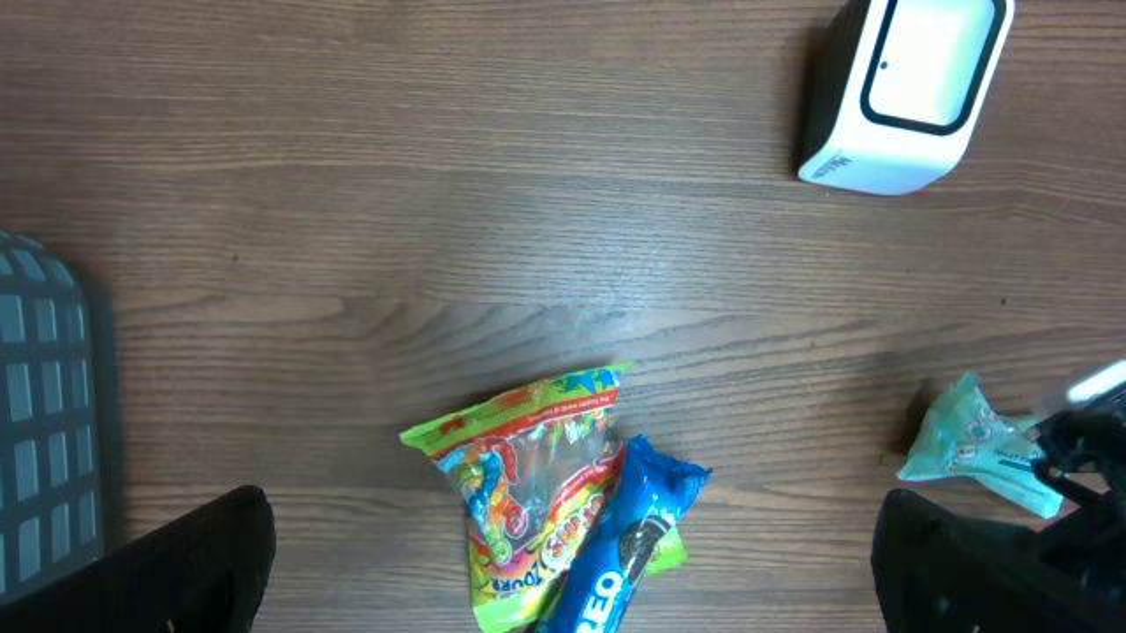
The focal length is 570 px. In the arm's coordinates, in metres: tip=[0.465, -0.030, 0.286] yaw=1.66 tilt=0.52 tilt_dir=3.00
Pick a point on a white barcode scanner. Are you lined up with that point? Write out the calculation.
White barcode scanner: at (912, 50)
Going straight down, the gripper lands at: (511, 393)
Offset right in the picture: about 0.234 m
Offset up in the picture: about 0.208 m
Picture right, in the arm's axes = (cos(yaw), sin(yaw)) = (cos(1.66), sin(1.66)) = (-0.089, 0.996)
Picture up, in the arm's axes = (-sin(yaw), cos(yaw)) = (-0.996, -0.089)
Move = offset right * picture right + offset up * picture up = 0.234 * (-0.089, 0.996) + 0.208 * (-0.996, -0.089) = (-0.228, 0.215) m
Goal = tip + move = (0.465, -0.030) + (-0.228, 0.215) = (0.237, 0.185) m
Distance to move = sqrt((-0.228)^2 + 0.215^2) = 0.313 m
Lined up (within 0.02 m)? 0.313 >= 0.02, so no
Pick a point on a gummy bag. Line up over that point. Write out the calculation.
Gummy bag: at (525, 449)
Going straight down, the gripper lands at: (511, 393)
Offset right in the picture: about 0.008 m
Offset up in the picture: about -0.031 m
Picture right, in the arm's axes = (cos(yaw), sin(yaw)) = (cos(1.66), sin(1.66)) = (-0.089, 0.996)
Picture up, in the arm's axes = (-sin(yaw), cos(yaw)) = (-0.996, -0.089)
Move = offset right * picture right + offset up * picture up = 0.008 * (-0.089, 0.996) + (-0.031) * (-0.996, -0.089) = (0.030, 0.011) m
Goal = tip + move = (0.465, -0.030) + (0.030, 0.011) = (0.495, -0.019) m
Distance to move = sqrt(0.030^2 + 0.011^2) = 0.032 m
Lined up already (within 0.02 m)? 0.032 >= 0.02, so no
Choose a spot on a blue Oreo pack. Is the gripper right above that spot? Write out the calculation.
Blue Oreo pack: at (662, 482)
Going straight down, the gripper lands at: (511, 393)
Offset right in the picture: about 0.091 m
Offset up in the picture: about -0.052 m
Picture right, in the arm's axes = (cos(yaw), sin(yaw)) = (cos(1.66), sin(1.66)) = (-0.089, 0.996)
Picture up, in the arm's axes = (-sin(yaw), cos(yaw)) = (-0.996, -0.089)
Move = offset right * picture right + offset up * picture up = 0.091 * (-0.089, 0.996) + (-0.052) * (-0.996, -0.089) = (0.044, 0.095) m
Goal = tip + move = (0.465, -0.030) + (0.044, 0.095) = (0.509, 0.065) m
Distance to move = sqrt(0.044^2 + 0.095^2) = 0.105 m
Lined up (within 0.02 m)? 0.105 >= 0.02, so no
